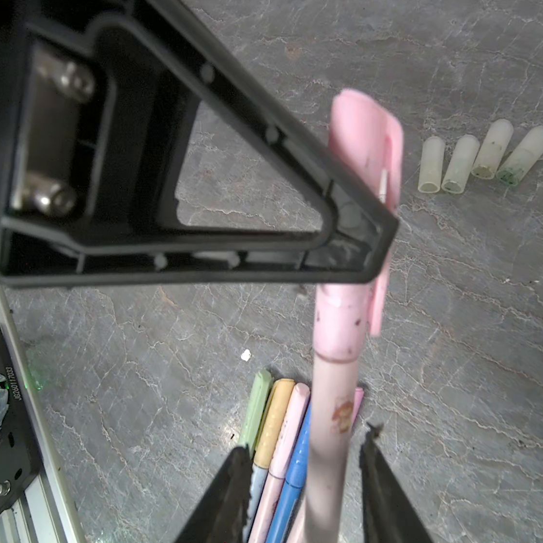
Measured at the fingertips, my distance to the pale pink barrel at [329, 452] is 1.2 centimetres.
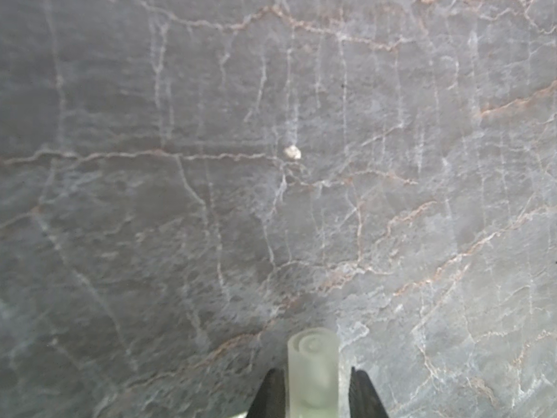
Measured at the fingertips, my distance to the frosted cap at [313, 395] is 0.3 centimetres.
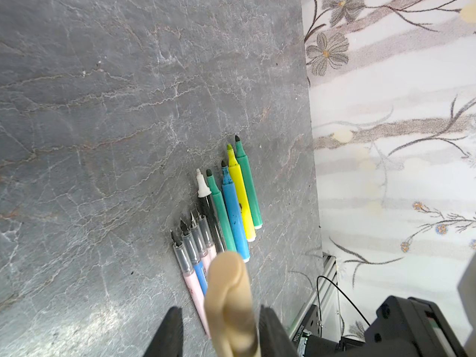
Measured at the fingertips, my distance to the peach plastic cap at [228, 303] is 2.9 centimetres.
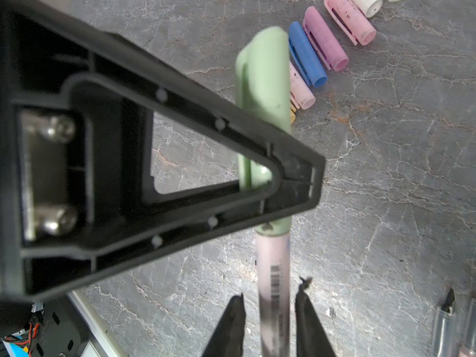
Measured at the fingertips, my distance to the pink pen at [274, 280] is 1.9 centimetres.
